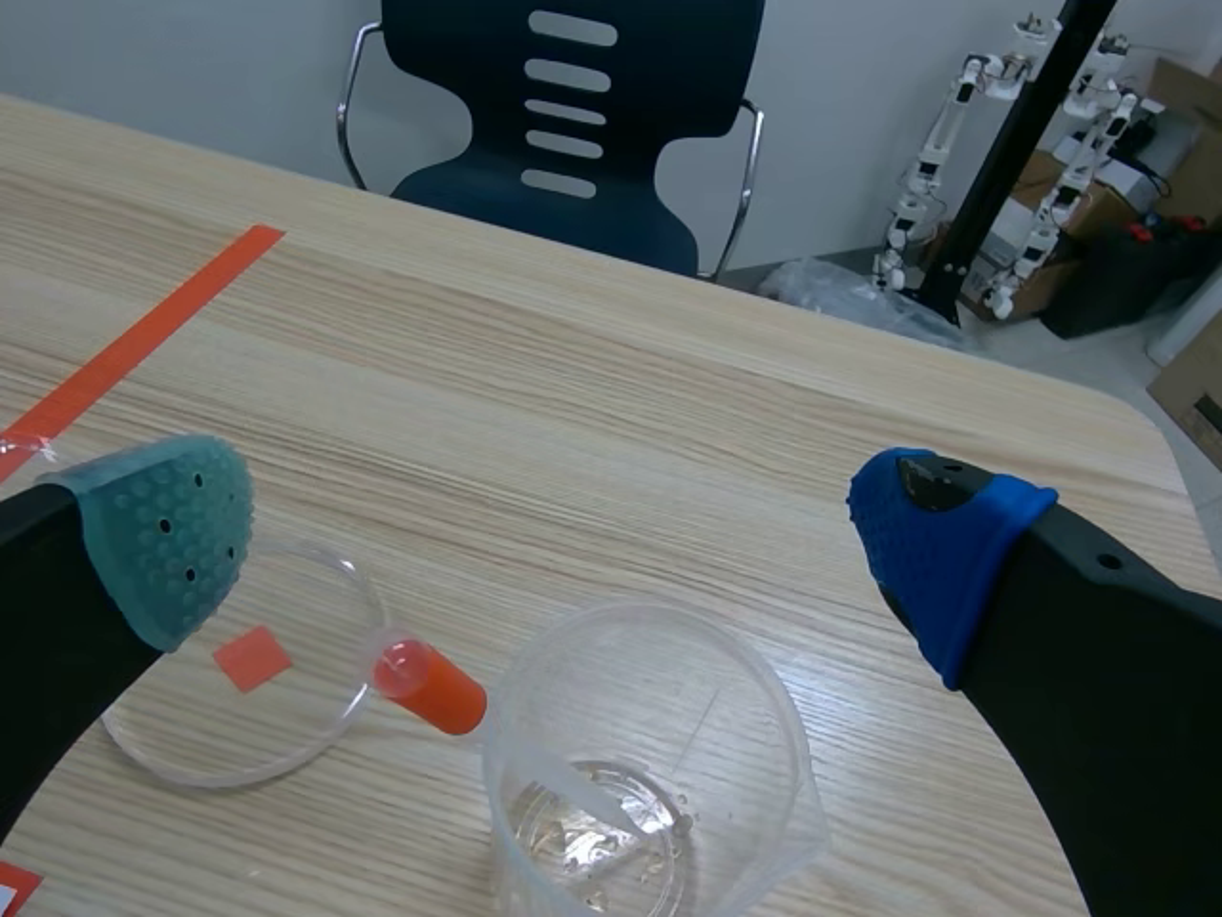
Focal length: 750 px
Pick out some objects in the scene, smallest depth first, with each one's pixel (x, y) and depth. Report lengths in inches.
orange cylinder: [413, 675]; 5.1 in
clear petri dish: [275, 675]; 10.2 in
dark blue chair: [573, 106]; 37.8 in
clear plastic bag: [814, 283]; 63.1 in
cardboard box: [1100, 207]; 64.4 in

